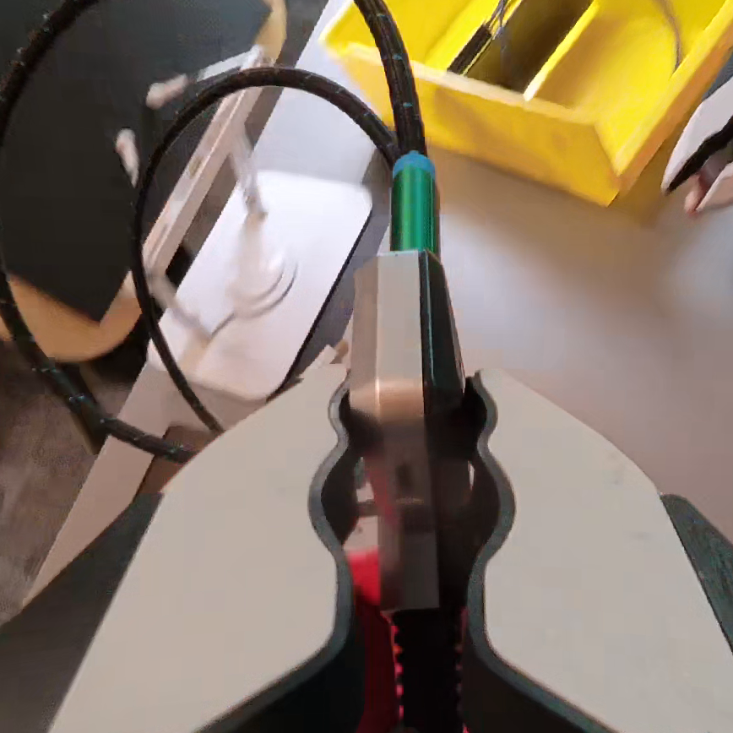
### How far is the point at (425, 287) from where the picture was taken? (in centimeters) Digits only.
12.4

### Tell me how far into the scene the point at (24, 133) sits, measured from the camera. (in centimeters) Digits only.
45.4

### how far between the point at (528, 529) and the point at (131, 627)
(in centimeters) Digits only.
4.9

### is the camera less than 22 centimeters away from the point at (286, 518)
yes

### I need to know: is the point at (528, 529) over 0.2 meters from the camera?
no

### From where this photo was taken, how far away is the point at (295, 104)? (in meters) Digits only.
0.766

